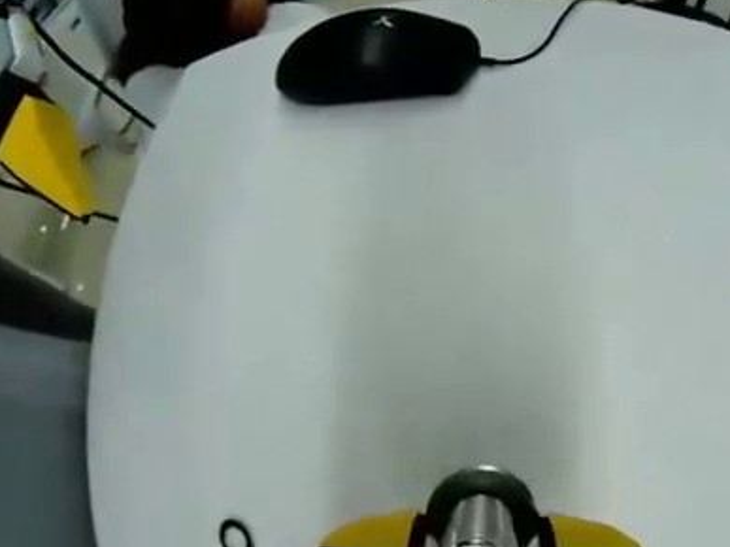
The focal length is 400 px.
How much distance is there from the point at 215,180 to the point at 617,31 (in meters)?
0.250

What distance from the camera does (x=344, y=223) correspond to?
172mm

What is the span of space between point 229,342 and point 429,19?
0.184 m

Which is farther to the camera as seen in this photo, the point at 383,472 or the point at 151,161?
the point at 151,161

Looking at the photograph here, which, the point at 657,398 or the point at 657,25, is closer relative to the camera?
the point at 657,398

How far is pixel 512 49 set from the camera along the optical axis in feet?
0.621

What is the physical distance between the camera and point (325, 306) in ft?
0.525

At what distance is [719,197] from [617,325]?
8.9 centimetres

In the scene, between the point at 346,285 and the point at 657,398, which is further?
the point at 346,285

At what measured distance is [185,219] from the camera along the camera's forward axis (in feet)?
0.677

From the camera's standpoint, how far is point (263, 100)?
0.225m

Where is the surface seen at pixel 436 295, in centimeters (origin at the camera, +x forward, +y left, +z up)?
(14.8, -2.7, -0.8)

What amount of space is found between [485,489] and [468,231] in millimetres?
97

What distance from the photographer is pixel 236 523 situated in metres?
0.139

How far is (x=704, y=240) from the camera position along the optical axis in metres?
0.124

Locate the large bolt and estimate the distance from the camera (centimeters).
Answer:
(478,546), 6.2 centimeters

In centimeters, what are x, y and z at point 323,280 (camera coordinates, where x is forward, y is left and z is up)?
(16.5, 1.7, -0.2)

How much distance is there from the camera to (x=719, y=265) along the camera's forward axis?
4.66 inches
